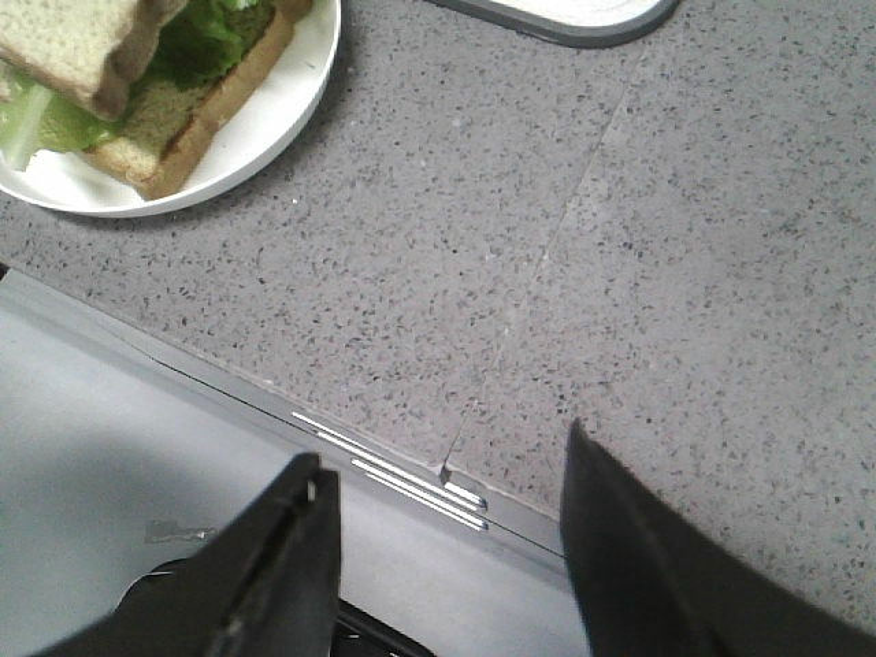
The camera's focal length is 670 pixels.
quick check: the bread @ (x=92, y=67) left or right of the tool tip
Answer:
left
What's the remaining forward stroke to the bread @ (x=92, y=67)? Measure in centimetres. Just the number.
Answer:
15.3
